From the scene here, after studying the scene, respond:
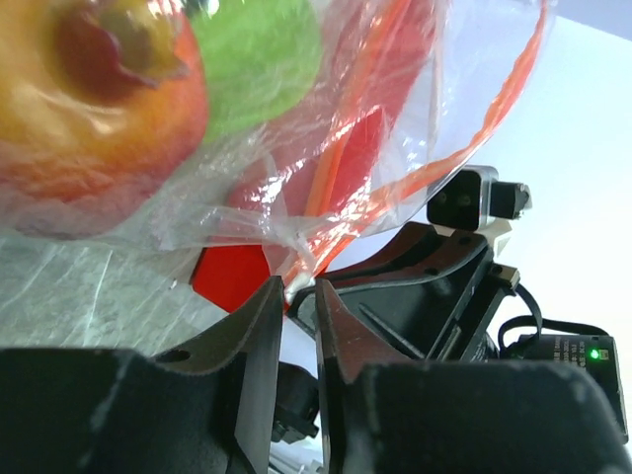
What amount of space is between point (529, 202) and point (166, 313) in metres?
0.290

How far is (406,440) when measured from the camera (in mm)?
29

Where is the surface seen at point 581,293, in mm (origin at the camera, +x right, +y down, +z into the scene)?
(487, 99, 699)

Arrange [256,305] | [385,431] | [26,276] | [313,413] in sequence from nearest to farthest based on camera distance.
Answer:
[385,431] < [256,305] < [26,276] < [313,413]

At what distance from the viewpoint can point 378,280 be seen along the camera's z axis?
187 mm

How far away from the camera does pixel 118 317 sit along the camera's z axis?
26.1 cm

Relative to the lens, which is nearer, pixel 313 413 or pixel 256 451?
pixel 256 451

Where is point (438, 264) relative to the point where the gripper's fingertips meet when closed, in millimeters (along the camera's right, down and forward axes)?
(72, -5, 56)

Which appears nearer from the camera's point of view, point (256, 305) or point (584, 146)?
point (256, 305)

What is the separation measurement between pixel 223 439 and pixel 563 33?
0.889 m

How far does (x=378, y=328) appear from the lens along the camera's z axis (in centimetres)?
19.2

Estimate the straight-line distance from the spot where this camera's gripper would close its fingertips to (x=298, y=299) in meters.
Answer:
0.018

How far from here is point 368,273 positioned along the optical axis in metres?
0.208

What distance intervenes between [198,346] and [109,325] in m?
0.211

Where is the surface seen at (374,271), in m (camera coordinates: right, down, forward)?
(0.033, 0.017, 0.211)

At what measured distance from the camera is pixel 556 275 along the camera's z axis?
0.706m

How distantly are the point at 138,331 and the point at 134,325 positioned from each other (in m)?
0.011

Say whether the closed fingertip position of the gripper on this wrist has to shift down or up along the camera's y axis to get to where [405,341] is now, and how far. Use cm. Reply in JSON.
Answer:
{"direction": "down", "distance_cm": 3.4}

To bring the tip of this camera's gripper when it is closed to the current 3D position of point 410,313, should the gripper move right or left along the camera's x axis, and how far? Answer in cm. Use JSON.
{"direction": "right", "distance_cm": 5.7}

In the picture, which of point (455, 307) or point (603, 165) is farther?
point (603, 165)

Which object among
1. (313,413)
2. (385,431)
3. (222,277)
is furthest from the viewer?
(313,413)

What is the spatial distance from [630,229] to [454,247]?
67.3cm

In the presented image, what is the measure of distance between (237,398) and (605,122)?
0.856m

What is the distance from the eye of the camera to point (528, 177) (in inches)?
28.02

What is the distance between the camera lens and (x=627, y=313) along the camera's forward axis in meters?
0.685

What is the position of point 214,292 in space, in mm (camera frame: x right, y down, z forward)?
(-85, 45, 330)

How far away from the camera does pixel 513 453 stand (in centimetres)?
2.8
